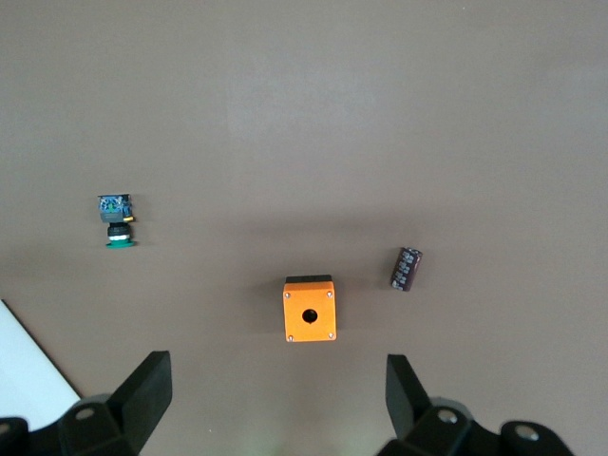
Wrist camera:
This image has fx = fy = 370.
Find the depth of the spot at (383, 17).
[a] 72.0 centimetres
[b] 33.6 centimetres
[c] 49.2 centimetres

c

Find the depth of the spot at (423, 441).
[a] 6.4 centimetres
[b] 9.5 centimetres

b

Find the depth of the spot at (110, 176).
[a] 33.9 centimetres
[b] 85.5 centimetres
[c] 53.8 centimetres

c

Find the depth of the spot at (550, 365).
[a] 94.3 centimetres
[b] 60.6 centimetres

b

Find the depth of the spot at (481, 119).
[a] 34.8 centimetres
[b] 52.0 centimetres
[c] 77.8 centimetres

b

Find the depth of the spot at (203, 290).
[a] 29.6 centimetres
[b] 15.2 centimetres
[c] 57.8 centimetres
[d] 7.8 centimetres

c

